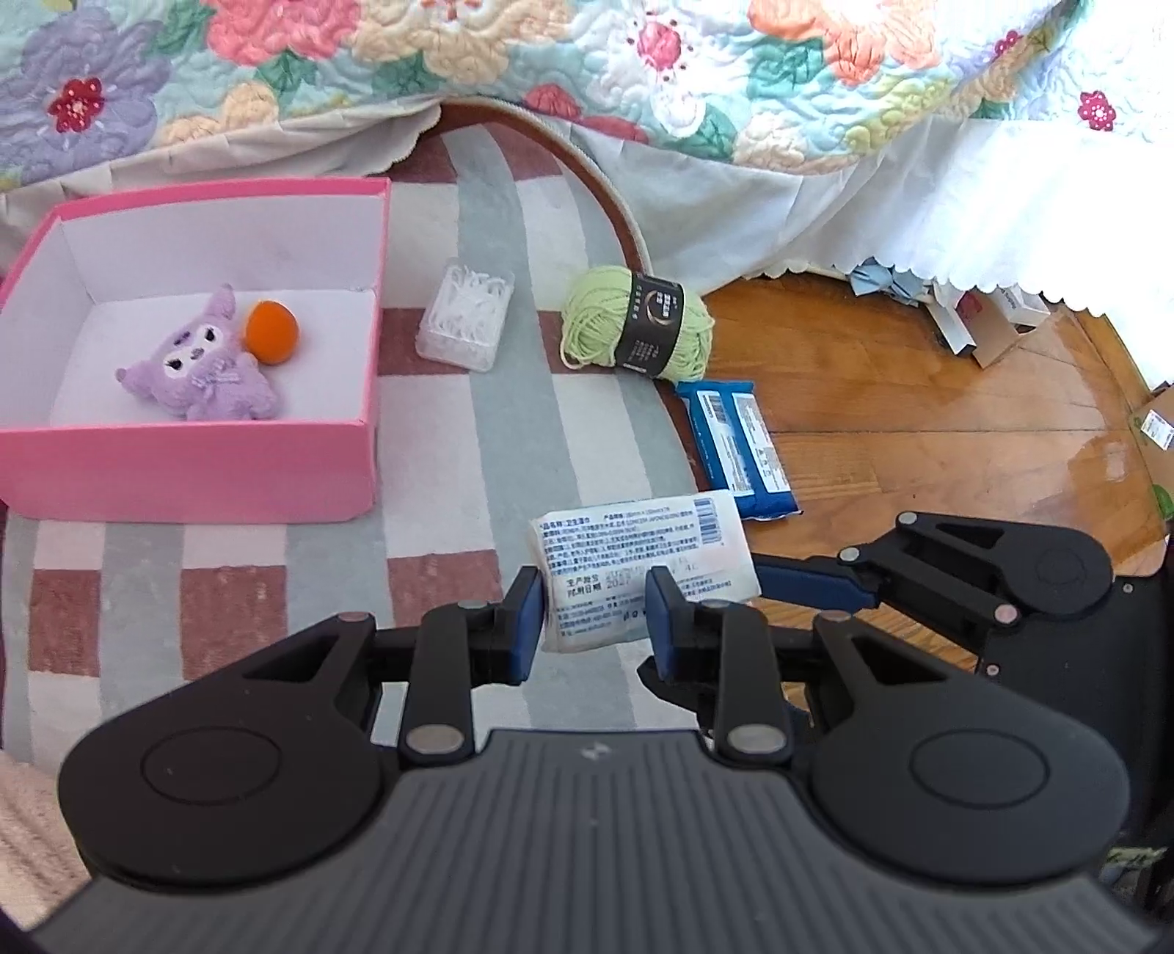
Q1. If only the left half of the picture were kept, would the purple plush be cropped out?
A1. No

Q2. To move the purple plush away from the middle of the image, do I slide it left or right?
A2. Left

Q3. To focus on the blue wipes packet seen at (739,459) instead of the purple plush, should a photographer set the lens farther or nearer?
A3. Farther

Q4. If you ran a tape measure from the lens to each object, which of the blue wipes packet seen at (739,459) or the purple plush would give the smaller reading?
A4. The purple plush

